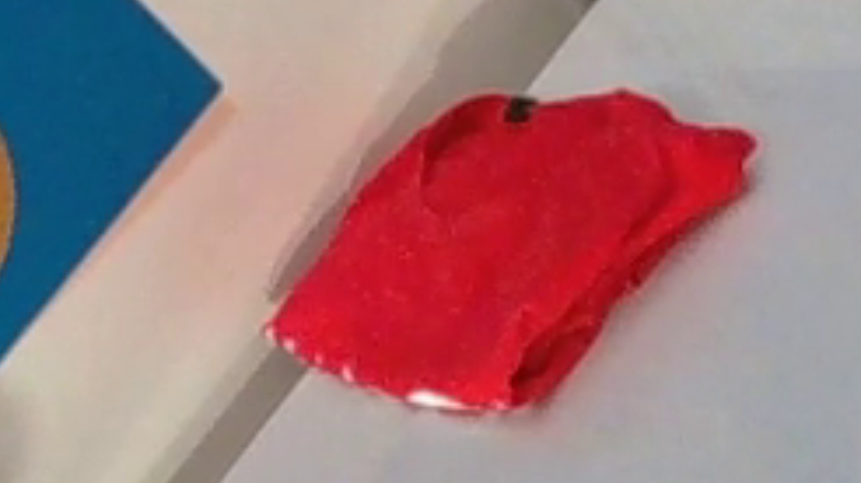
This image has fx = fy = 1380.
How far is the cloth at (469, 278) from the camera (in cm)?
68.1
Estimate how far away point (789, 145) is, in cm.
62.2
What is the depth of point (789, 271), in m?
0.573
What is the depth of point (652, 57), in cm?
75.3
